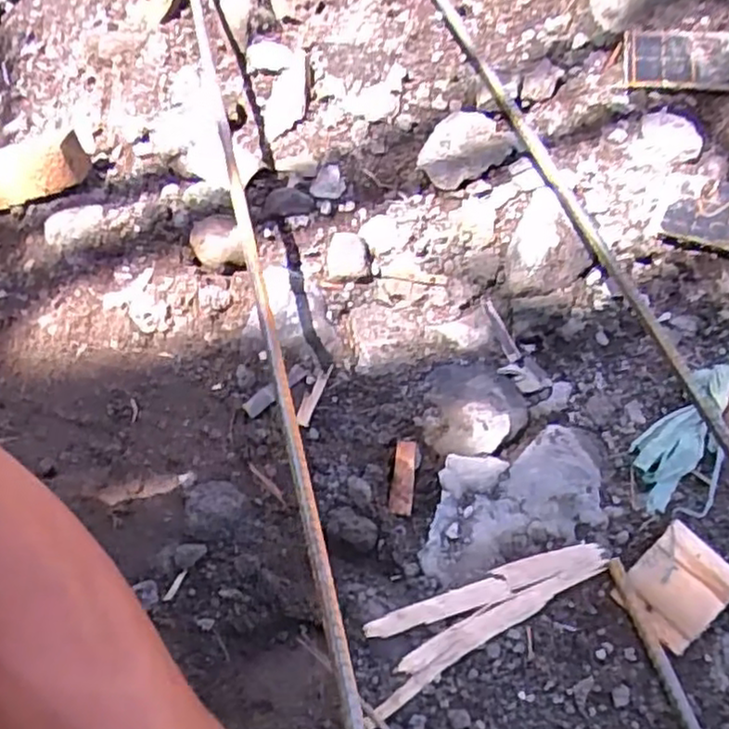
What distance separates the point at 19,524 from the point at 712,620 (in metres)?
0.419

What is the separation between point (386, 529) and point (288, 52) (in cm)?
50.4

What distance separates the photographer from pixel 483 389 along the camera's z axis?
54.2 cm

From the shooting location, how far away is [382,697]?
45.3 centimetres

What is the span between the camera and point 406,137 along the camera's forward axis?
0.684 m

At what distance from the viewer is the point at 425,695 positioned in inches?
17.84

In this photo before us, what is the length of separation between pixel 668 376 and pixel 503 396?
136 millimetres

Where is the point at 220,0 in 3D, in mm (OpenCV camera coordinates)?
(-151, -381, 748)

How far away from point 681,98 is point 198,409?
51.3cm

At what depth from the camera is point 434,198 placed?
25.47 inches

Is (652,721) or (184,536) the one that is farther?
(184,536)

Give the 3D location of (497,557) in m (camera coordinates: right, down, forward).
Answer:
(0.093, 0.135, 0.500)

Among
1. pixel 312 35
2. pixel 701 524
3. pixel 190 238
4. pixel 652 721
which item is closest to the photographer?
pixel 652 721

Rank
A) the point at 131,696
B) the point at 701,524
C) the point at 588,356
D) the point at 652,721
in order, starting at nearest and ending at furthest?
the point at 131,696 → the point at 652,721 → the point at 701,524 → the point at 588,356

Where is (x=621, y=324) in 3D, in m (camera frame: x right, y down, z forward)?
(0.211, -0.033, 0.586)

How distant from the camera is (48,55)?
87.8cm

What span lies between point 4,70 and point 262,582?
75.6 centimetres

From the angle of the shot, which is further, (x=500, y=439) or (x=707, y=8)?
(x=707, y=8)

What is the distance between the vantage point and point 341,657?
1.201 feet

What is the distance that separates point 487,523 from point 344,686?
18.5 centimetres

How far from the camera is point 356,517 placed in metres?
0.516

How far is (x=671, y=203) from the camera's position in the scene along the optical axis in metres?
0.608

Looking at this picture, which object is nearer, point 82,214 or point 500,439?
point 500,439
